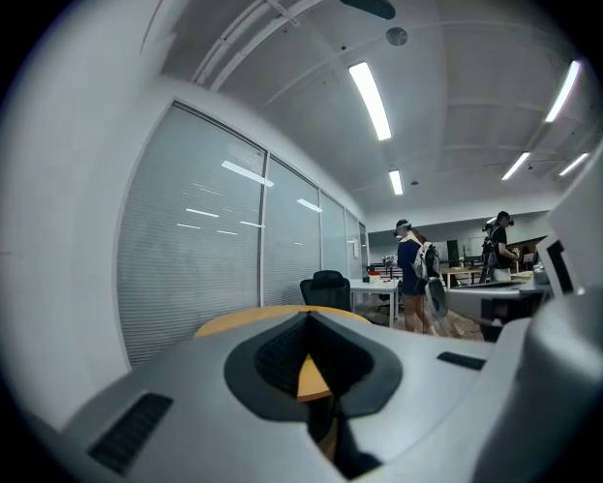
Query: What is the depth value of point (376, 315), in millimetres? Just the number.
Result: 2527
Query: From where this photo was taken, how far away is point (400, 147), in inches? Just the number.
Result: 100.7
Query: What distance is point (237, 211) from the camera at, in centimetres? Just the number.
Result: 116.4
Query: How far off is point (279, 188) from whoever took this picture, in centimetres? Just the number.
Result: 157.0
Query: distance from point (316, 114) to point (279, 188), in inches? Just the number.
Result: 59.5
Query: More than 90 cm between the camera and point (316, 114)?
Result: yes
